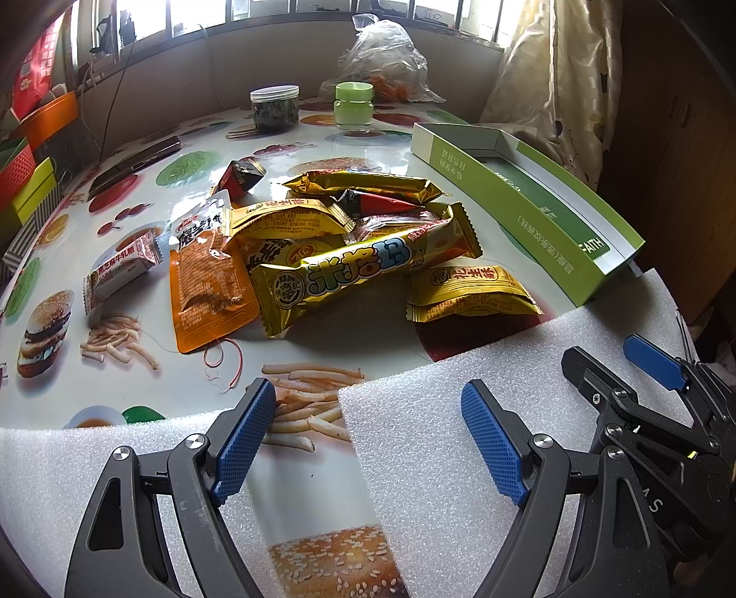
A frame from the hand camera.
From where the picture was taken, the green-lidded jar located at column 353, row 106 is about 303 mm away.
The distance from the long yellow bar located at column 364, row 272 to the small yellow packet located at column 469, row 295 is 55 mm.
From the viewpoint of this photo, the gold packet located at column 364, row 184 is 196 mm away.
As the crow flies, the gold packet located at column 364, row 184 to the dark-filled jar located at column 275, row 108 is 244 mm.
The camera is separated from the orange sachet located at column 207, row 290 by 140 mm.
From the viewpoint of this photo, the long yellow bar located at column 364, row 272 is 139 mm away.
Between the dark-filled jar located at column 275, row 108 and the spot at column 605, row 273, the one closer to the camera is the spot at column 605, row 273.
